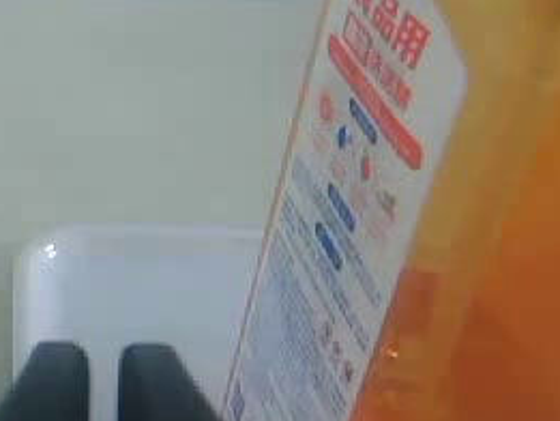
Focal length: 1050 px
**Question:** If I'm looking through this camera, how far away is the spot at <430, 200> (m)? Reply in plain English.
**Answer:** The spot at <430, 200> is at a depth of 0.223 metres.

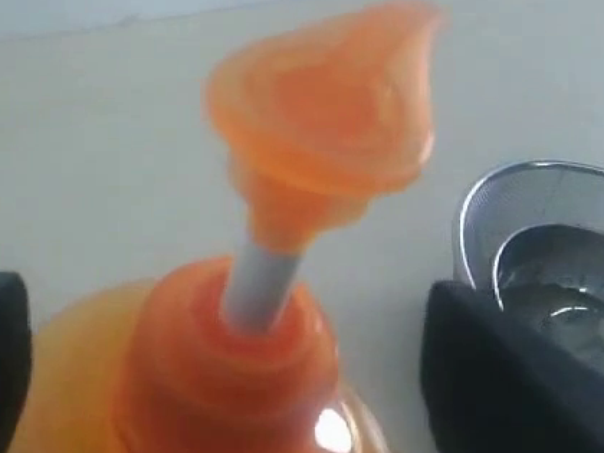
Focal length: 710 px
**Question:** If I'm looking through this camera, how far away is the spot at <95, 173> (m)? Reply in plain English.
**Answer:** The spot at <95, 173> is at a depth of 0.483 metres.

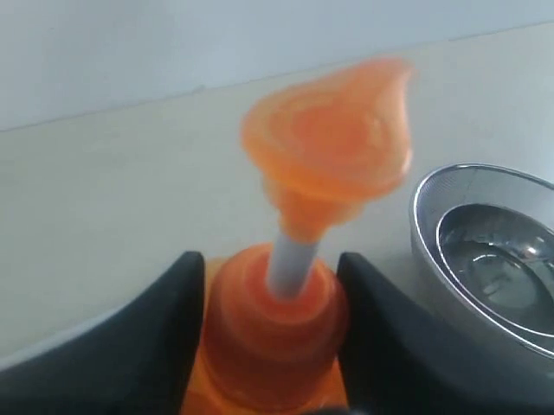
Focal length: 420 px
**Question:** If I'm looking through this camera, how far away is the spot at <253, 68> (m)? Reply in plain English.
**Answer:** The spot at <253, 68> is at a depth of 0.633 metres.

